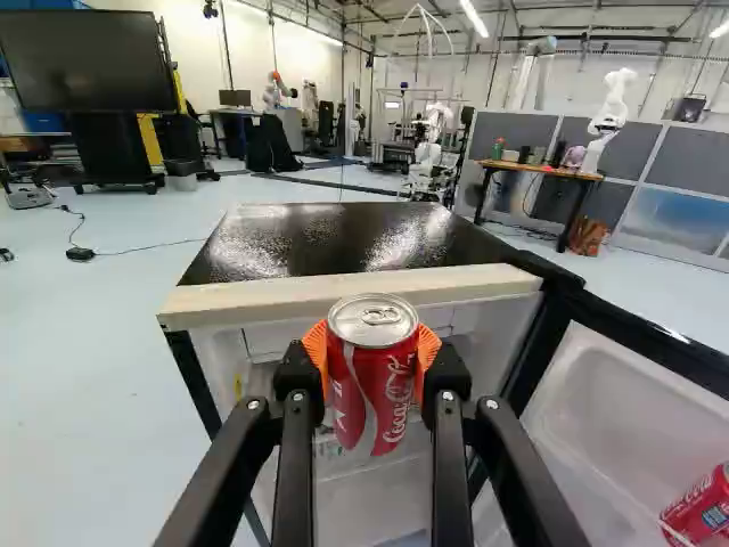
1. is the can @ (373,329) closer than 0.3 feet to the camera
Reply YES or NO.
NO
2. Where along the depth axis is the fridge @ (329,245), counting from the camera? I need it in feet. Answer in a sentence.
The image puts the fridge @ (329,245) at a depth of 1.3 feet.
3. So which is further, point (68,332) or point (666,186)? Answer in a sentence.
Comparing point (68,332) with point (666,186), the object at greater depth is point (666,186).
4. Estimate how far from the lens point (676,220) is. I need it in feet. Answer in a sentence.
Measured from the camera, point (676,220) is 8.6 feet away.
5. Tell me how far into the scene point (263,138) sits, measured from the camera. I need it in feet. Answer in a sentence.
Seen from the camera, point (263,138) lies at a depth of 17.1 feet.
